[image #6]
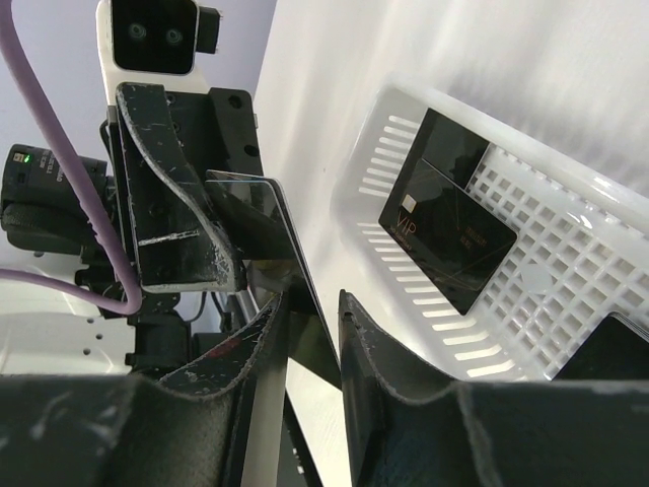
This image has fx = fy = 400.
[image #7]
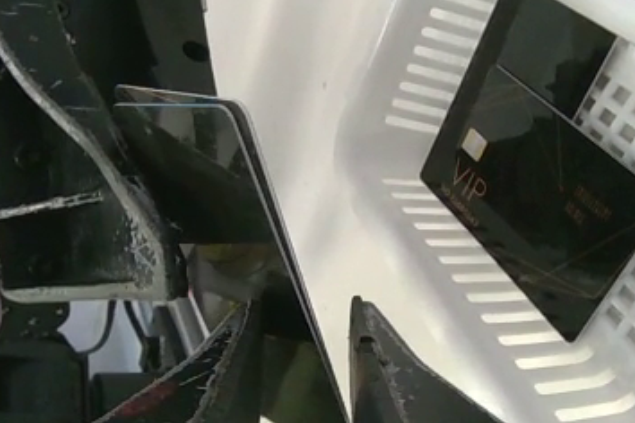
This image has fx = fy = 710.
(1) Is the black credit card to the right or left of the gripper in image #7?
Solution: right
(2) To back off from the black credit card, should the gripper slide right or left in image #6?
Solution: left
